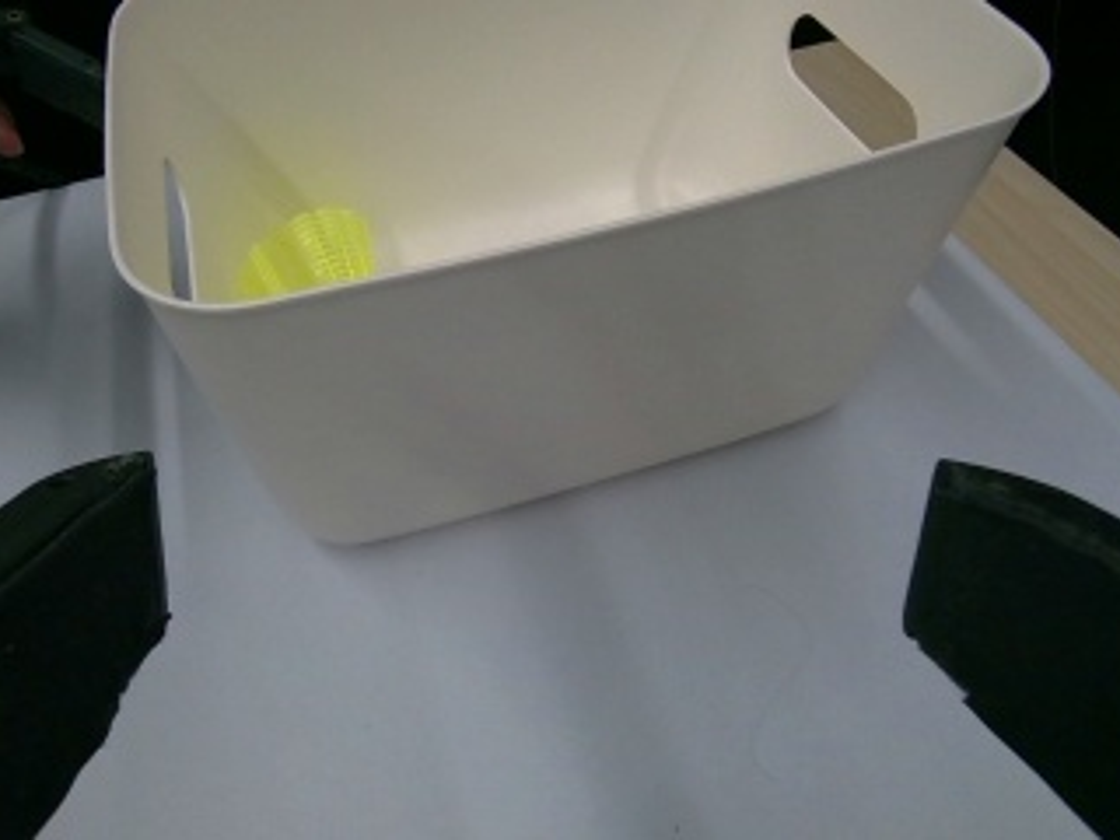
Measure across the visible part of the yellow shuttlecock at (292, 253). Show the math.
Physical span: about 5.5 cm
Endpoints: (247, 263), (370, 237)
Span in the image = sqrt((370 - 247)^2 + (263 - 237)^2) = 126 px
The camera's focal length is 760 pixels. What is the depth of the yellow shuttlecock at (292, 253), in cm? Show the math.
Depth = focal length * physical span / span in the image = 760 * 5.5 / 126 = 33.2 cm
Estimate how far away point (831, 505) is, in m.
0.298
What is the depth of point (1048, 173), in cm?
120.8
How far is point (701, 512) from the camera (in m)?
0.299
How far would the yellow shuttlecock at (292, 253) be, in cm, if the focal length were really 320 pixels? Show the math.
Depth = focal length * physical span / span in the image = 320 * 5.5 / 126 = 14.0 cm
